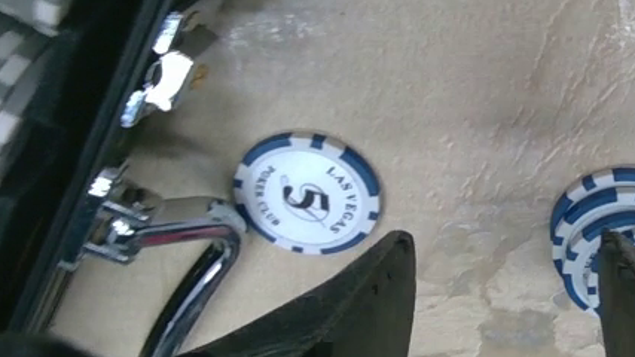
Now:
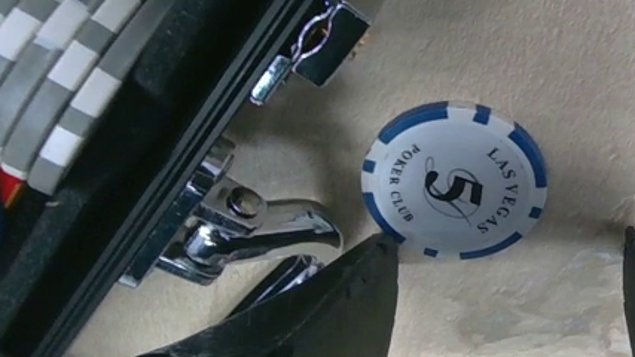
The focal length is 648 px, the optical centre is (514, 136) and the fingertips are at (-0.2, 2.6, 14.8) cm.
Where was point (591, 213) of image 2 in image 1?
[445, 192]
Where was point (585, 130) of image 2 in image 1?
[423, 125]
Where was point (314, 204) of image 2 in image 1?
[215, 199]
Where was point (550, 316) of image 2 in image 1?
[434, 280]
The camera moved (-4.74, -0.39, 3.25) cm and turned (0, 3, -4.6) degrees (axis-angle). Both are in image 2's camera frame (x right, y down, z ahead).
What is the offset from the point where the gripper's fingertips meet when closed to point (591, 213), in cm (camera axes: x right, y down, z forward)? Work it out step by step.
In image 1: (445, 192)
Lens distortion: small
Without the rotation = (445, 192) rotated by (0, -3, 4.6) degrees = (406, 185)
Parallax in x = 406 - 591 = -185 px
Pixels from centre = 406 - 514 = -108 px
Depth = (focal length · move right - pixels from centre · move ahead) / parallax = (648 · (-4.74) - (-108) · 3.25) / (-185) = (-3071.52 - (-351)) / (-185) = -2720.52 / (-185) = 14.7 cm
Right of the camera = (x - centre x) · depth / focal length = (591 - 514) · 14.7 / 648 = 1.7 cm
Down from the camera = (y - centre y) · depth / focal length = (213 - 136) · 14.7 / 648 = 1.7 cm
Offset = (right, down, depth) - fingertips = (1.7, 1.7, 14.7) - (-0.2, 2.6, 14.8) = (1.9, -0.9, -0.1) cm
Between the fingers? maybe
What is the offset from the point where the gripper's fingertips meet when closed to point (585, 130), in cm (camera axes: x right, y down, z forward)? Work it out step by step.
In image 1: (423, 125)
Lens distortion: small
Without the rotation = (423, 125) rotated by (0, -3, 4.6) degrees = (389, 116)
Parallax in x = 389 - 585 = -196 px
Pixels from centre = 389 - 514 = -125 px
Depth = (focal length · move right - pixels from centre · move ahead) / parallax = (648 · (-4.74) - (-125) · 3.25) / (-196) = (-3071.52 - (-406.25)) / (-196) = -2665.27 / (-196) = 13.6 cm
Right of the camera = (x - centre x) · depth / focal length = (585 - 514) · 13.6 / 648 = 1.5 cm
Down from the camera = (y - centre y) · depth / focal length = (130 - 136) · 13.6 / 648 = -0.1 cm
Offset = (right, down, depth) - fingertips = (1.5, -0.1, 13.6) - (-0.2, 2.6, 14.8) = (1.7, -2.7, -1.2) cm
Between the fingers? no
